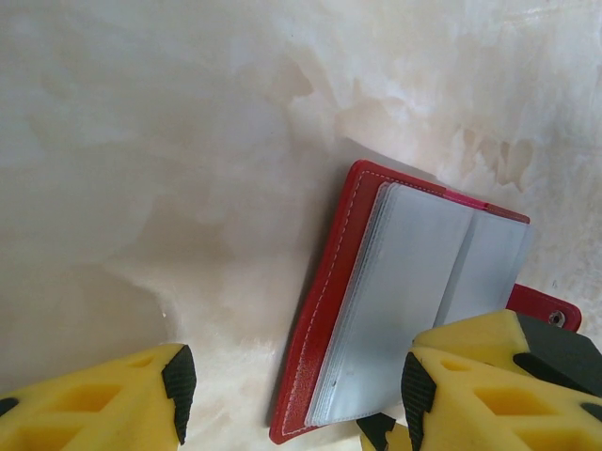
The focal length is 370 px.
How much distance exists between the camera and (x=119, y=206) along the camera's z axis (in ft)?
0.28

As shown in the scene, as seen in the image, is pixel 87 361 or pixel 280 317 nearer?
pixel 87 361

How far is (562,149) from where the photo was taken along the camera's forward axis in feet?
0.75

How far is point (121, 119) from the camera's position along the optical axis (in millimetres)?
79

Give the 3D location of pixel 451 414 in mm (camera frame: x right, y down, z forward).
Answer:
(29, 34, 67)

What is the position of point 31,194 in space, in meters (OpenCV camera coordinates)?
(-0.053, -0.007, 0.073)

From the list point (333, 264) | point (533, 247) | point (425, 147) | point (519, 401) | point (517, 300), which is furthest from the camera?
point (533, 247)

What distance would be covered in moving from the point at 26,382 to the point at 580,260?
1.301 feet

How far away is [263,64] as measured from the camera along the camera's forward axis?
0.311 feet

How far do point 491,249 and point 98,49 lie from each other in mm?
181

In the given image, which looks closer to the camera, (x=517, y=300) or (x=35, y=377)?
(x=35, y=377)

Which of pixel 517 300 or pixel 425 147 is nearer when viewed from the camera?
pixel 425 147

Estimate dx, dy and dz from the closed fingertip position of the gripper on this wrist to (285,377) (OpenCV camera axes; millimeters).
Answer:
(-4, 17, 34)

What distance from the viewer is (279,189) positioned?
0.11 metres

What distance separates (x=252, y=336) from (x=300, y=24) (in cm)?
9.3

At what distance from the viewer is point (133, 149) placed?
0.270 feet

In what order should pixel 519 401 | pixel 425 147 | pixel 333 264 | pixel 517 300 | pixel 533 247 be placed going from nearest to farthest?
pixel 519 401, pixel 333 264, pixel 425 147, pixel 517 300, pixel 533 247

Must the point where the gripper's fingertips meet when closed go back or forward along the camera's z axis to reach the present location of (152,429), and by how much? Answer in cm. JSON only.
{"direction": "back", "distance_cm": 2.3}

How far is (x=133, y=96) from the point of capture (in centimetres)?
7.9

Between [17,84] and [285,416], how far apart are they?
12.2cm

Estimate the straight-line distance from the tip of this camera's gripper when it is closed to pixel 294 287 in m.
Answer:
0.03

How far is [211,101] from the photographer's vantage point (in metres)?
0.09

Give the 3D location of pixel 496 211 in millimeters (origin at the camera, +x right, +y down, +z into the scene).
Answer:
(102, -8, 185)

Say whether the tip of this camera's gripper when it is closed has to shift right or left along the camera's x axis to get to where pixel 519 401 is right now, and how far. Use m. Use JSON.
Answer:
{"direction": "right", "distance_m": 0.042}

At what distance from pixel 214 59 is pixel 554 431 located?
98 millimetres

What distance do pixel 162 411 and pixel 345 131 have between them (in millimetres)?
91

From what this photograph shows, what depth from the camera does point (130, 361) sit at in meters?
0.08
